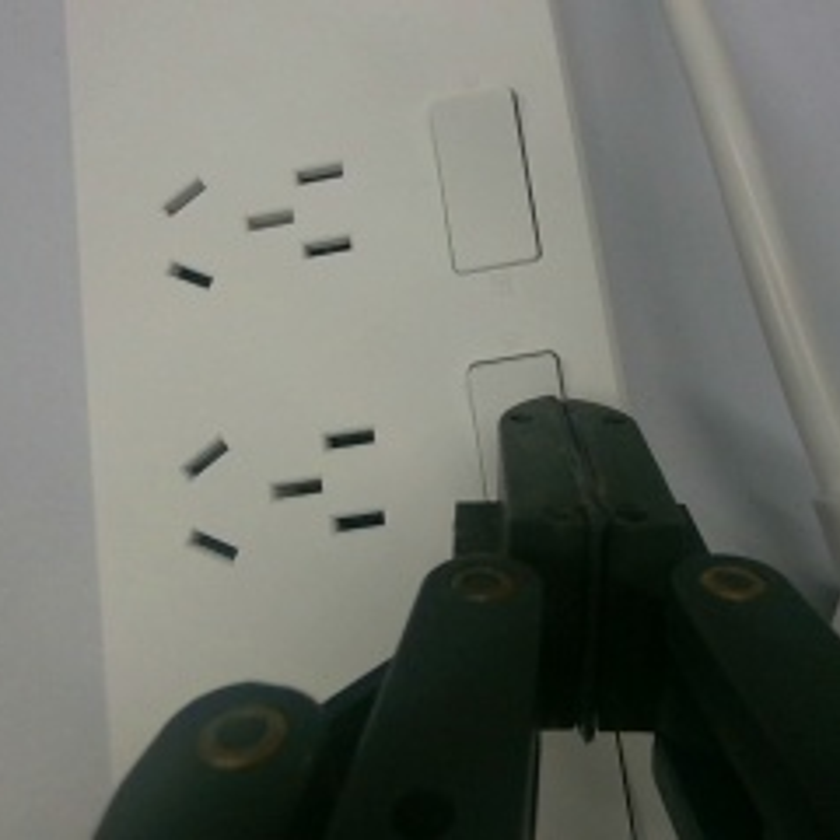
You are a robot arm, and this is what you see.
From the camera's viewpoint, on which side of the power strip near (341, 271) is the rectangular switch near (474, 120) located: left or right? Right.
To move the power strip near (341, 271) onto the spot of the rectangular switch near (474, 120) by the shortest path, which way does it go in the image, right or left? Right.
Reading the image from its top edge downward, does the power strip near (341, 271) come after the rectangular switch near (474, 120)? Yes.
